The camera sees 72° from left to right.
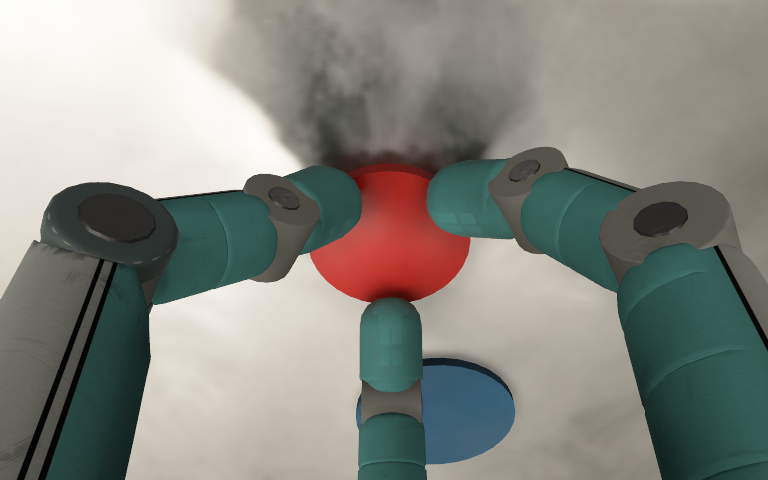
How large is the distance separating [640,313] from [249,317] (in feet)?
0.499

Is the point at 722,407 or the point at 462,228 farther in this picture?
the point at 462,228

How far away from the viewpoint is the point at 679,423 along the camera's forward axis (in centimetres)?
6.9

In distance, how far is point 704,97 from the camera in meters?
0.153

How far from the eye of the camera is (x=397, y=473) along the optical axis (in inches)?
6.24

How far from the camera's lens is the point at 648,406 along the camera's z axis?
7.7 centimetres

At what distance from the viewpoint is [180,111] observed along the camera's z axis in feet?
0.511

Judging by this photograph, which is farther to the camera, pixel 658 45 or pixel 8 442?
pixel 658 45

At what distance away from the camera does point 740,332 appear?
0.072 metres

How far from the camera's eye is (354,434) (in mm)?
247

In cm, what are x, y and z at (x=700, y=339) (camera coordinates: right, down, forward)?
(4.4, 1.4, 7.3)

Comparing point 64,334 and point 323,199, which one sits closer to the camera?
point 64,334

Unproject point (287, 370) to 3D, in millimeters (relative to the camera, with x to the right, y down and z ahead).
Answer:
(-40, 55, 221)

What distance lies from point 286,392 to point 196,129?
0.122 meters

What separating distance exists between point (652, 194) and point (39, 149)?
0.170 meters

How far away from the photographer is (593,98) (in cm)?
15.3

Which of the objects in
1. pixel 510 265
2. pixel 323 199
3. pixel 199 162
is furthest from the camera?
pixel 510 265

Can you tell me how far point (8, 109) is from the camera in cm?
15.6

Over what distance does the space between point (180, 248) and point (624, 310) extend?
82 mm

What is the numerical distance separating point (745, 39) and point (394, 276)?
12.1cm

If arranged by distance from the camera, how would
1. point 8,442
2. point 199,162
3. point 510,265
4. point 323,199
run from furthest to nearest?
point 510,265 → point 199,162 → point 323,199 → point 8,442

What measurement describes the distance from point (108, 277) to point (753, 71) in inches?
6.68

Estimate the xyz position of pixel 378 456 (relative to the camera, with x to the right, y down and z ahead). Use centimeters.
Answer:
(-0.2, 6.6, 16.2)
